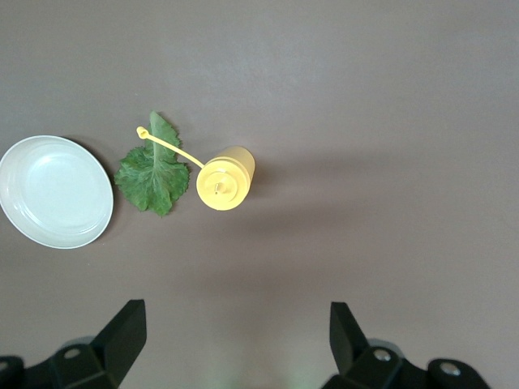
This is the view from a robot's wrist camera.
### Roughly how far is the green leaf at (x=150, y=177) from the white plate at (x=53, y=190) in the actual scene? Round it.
approx 7 inches

